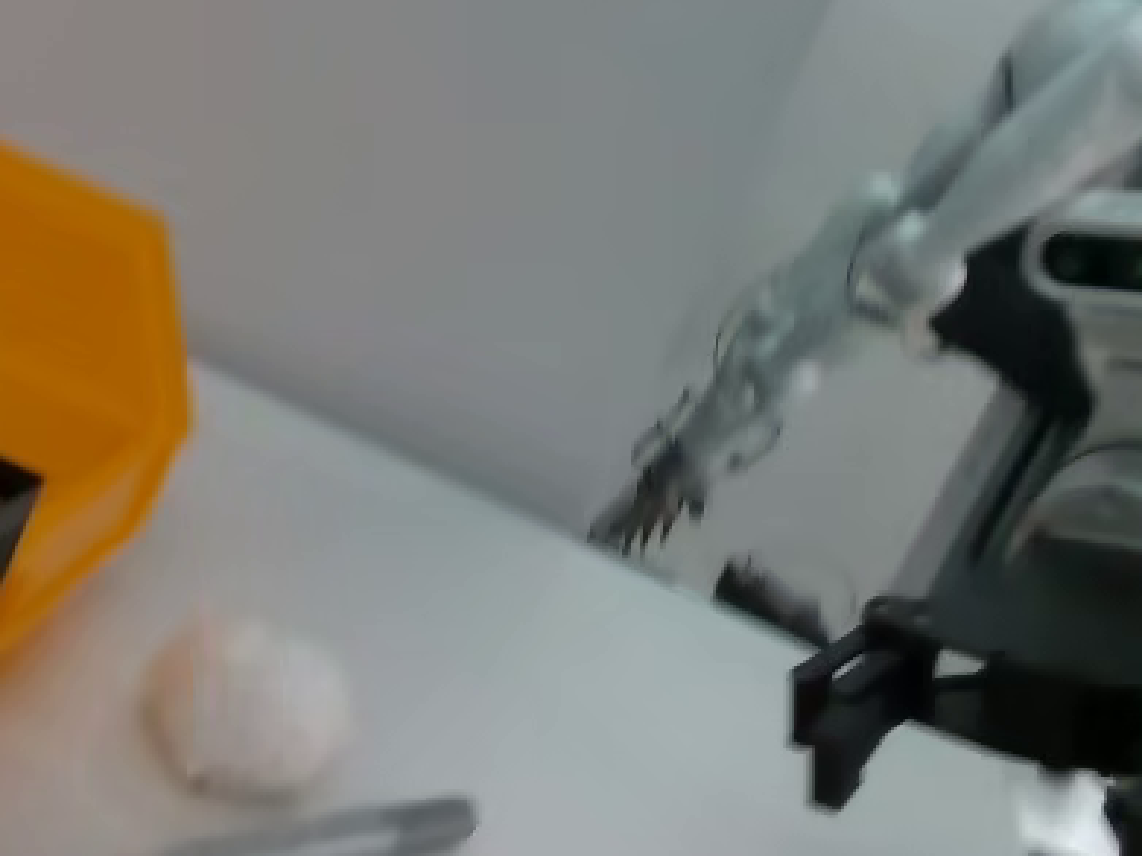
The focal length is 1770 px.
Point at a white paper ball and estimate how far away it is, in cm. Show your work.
Location: (246, 702)
Edges: (147, 707), (351, 707)
Size in pixels = 351 − 147 = 204 px
Physical size ≈ 5.5 cm
Distance = focal length × physical size ÷ size in pixels = 1770 × 5.5 ÷ 204 = 47.7 cm
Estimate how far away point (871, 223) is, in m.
1.977
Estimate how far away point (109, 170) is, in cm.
82.9
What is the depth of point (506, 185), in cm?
81.3
